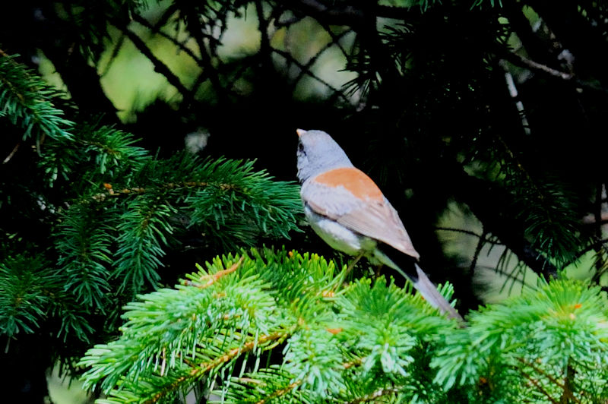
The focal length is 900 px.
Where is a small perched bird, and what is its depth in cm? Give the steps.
Location: (357, 213)
Edge pixels: (296, 130), (460, 319)
Span in pixels = √((460 − 296)² + (319 − 130)²) = 250 px
Actual span ≈ 14.5 cm
Distance from the camera = focal length × actual span ÷ span in pixels = 900 × 14.5 ÷ 250 = 52.2 cm
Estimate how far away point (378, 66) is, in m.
0.556
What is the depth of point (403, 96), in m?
0.551
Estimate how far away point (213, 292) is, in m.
0.393
